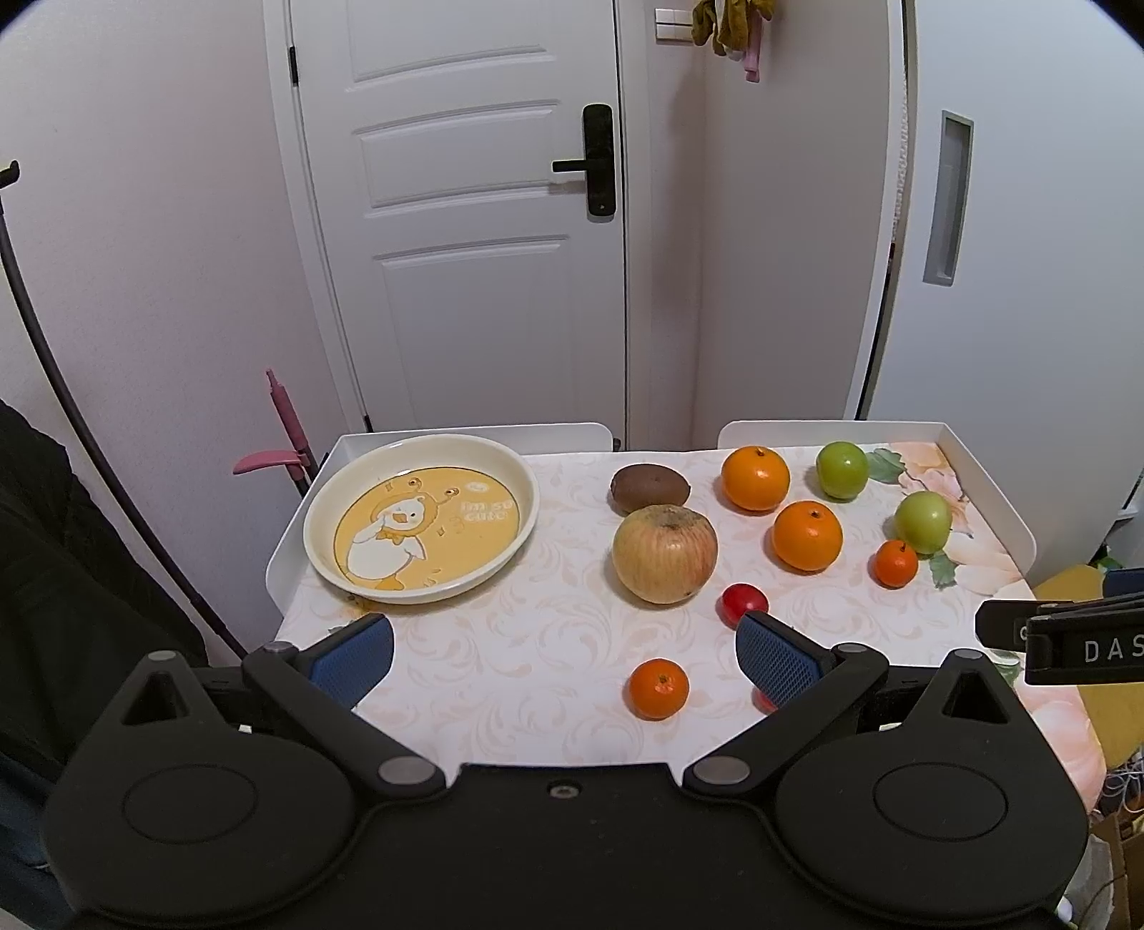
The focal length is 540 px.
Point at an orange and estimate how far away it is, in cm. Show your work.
Location: (756, 476)
Endpoints: (755, 446), (755, 511)
Apparent span = 511 − 446 = 65 px
Physical span ≈ 5.4 cm
Depth = focal length × physical span / apparent span = 540 × 5.4 / 65 = 44.9 cm
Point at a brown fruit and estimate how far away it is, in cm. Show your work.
Location: (637, 486)
Endpoints: (611, 492), (686, 480)
Apparent span = √((686 − 611)² + (492 − 480)²) = 76 px
Physical span ≈ 6.3 cm
Depth = focal length × physical span / apparent span = 540 × 6.3 / 76 = 44.8 cm
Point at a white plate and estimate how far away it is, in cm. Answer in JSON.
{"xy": [447, 450], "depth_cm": 49.3}
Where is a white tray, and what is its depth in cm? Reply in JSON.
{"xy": [506, 673], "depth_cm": 33.6}
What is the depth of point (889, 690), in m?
0.083
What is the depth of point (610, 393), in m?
1.432
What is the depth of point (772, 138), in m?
0.624
